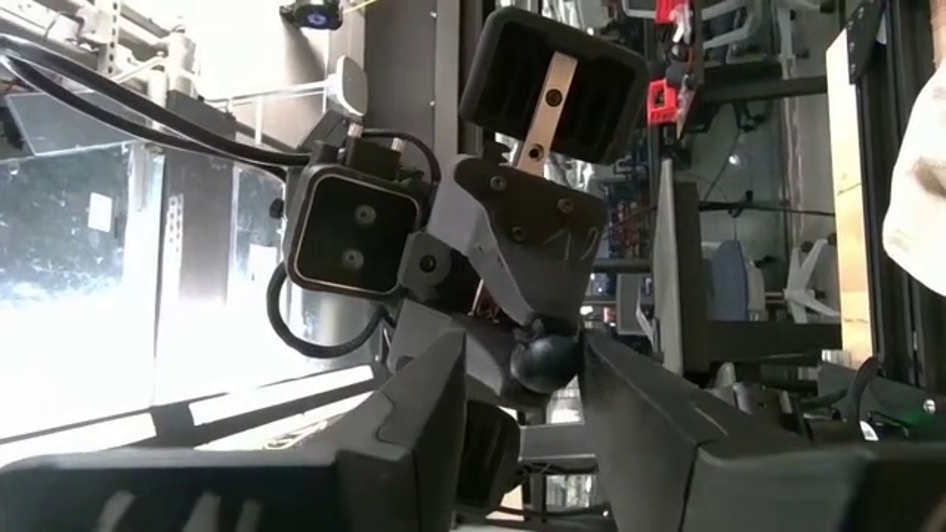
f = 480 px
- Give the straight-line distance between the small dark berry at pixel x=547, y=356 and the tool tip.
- My estimate: 0.9 cm.
